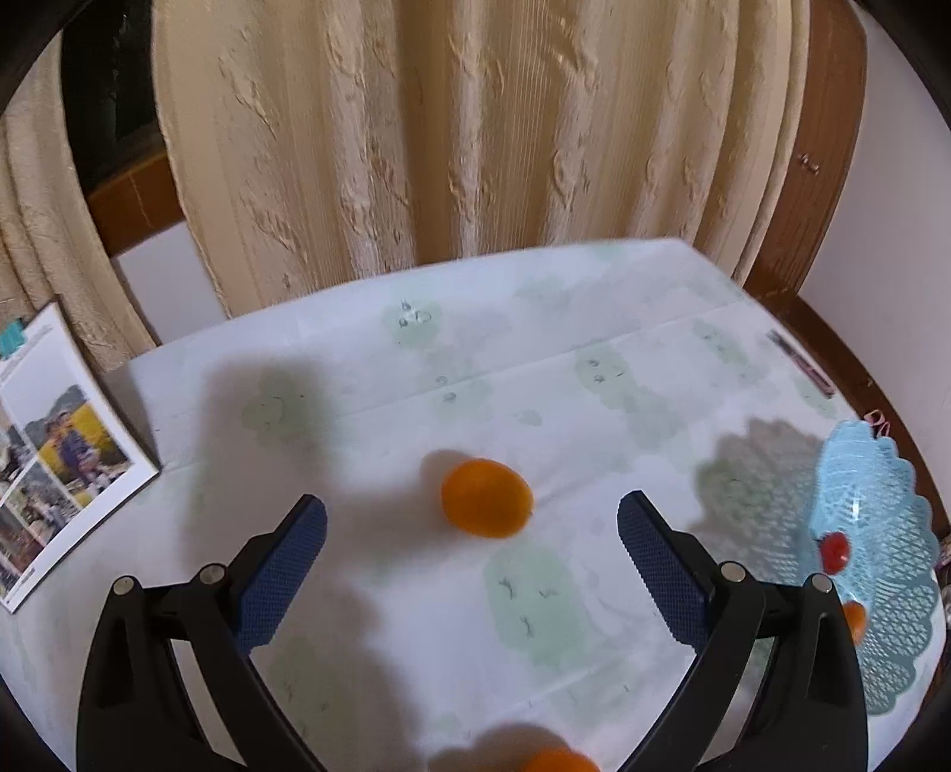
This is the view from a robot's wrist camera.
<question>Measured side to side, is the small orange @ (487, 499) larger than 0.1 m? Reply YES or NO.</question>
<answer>NO.</answer>
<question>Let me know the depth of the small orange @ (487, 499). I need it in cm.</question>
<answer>15.8 cm.</answer>
